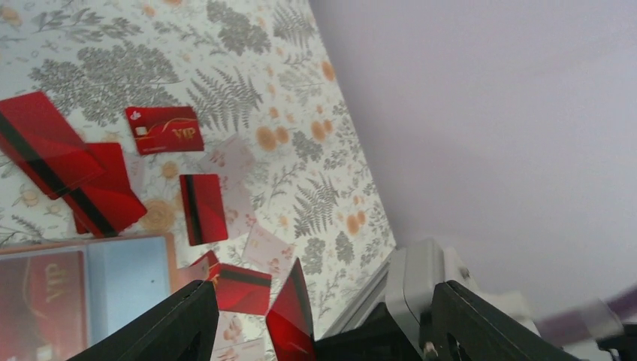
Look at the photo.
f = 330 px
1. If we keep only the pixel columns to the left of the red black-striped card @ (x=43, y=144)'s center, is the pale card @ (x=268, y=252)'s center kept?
No
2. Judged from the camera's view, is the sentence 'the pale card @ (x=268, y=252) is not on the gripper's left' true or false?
False
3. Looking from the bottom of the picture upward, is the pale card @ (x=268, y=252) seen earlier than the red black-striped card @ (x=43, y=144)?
Yes
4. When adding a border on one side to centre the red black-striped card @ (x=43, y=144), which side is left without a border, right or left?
Right
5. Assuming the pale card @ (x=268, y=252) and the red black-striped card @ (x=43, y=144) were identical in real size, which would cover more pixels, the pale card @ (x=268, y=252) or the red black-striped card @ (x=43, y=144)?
The red black-striped card
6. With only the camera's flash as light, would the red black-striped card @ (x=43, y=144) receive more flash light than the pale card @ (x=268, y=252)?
Yes
